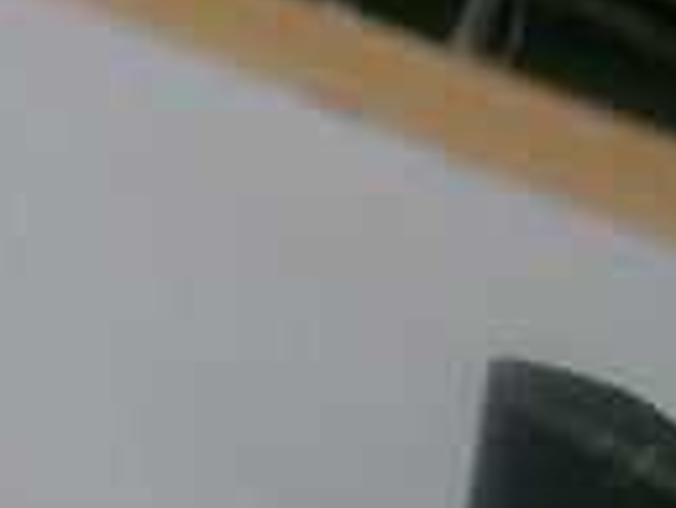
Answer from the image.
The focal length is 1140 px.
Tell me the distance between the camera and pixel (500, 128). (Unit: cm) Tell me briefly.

The z-distance from the camera to pixel (500, 128) is 43.0 cm.

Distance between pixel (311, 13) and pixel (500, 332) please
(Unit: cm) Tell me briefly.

The estimated distance from pixel (500, 332) to pixel (311, 13) is 19.4 cm.

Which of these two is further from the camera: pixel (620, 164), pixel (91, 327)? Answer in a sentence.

Checking pixel (620, 164) against pixel (91, 327), the farther from the camera turns out to be pixel (620, 164).

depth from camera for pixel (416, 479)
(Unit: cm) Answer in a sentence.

From the viewpoint of this photo, pixel (416, 479) is 27.2 cm away.

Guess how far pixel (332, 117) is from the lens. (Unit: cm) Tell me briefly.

Along the camera's viewing axis, pixel (332, 117) is 38.1 cm out.

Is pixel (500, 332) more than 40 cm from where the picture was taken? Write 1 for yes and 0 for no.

0

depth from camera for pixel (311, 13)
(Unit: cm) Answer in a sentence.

The distance between the camera and pixel (311, 13) comes out to 46.9 cm.

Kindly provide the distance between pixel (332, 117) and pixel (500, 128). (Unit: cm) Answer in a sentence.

The direct distance between pixel (332, 117) and pixel (500, 128) works out to 7.5 cm.

